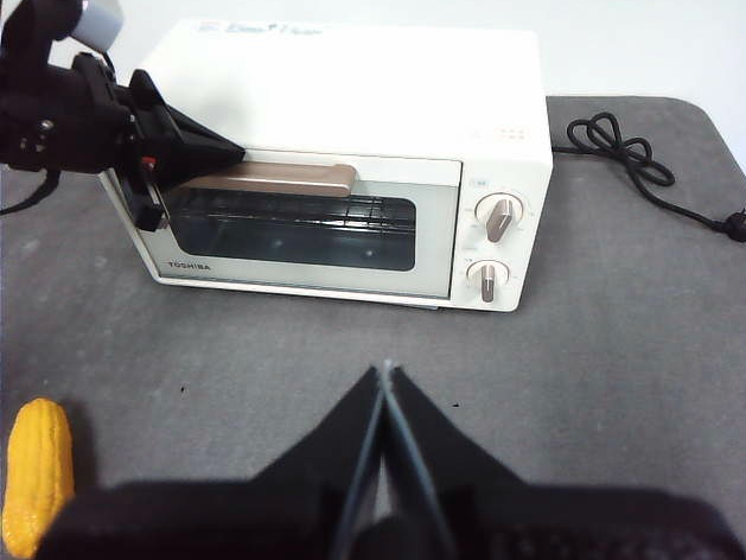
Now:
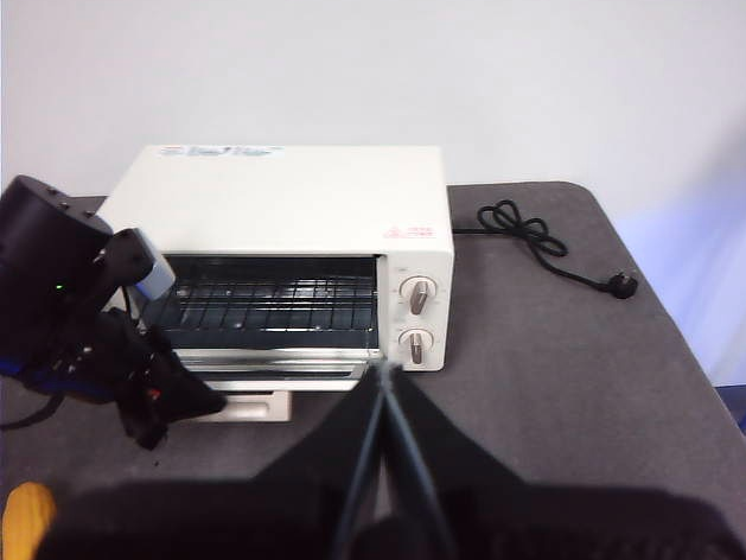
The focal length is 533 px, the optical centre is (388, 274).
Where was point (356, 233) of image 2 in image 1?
[426, 132]
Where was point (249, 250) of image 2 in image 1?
[292, 147]
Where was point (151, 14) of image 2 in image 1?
out of view
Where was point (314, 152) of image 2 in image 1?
[378, 34]
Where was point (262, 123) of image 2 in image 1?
[319, 9]
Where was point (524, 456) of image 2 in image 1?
[610, 421]
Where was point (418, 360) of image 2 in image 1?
[488, 297]
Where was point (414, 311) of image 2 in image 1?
[491, 237]
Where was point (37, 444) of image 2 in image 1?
[56, 356]
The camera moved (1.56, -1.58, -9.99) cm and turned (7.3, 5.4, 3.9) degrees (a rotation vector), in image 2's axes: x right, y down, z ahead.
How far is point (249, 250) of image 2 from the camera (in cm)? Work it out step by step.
Match in image 1: (292, 147)
Lens distortion: small
With the camera's turn undone = (292, 147) rotated by (-7.3, -5.4, -3.9) degrees = (235, 223)
Shift in y = 223 − 250 = -27 px
Pixels from centre = 223 − 274 = -51 px
Depth = (focal length × move down − pixels from centre × move ahead) ÷ shift = (533 × (-1.58) − (-51) × (-9.99)) ÷ (-27) = (-842.14 − 509.49) ÷ (-27) = -1351.63 ÷ (-27) = 50.1 cm
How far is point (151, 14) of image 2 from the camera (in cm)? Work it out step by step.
Match in image 1: out of view, so can't triangulate
Estimated depth ≈ 75.3 cm
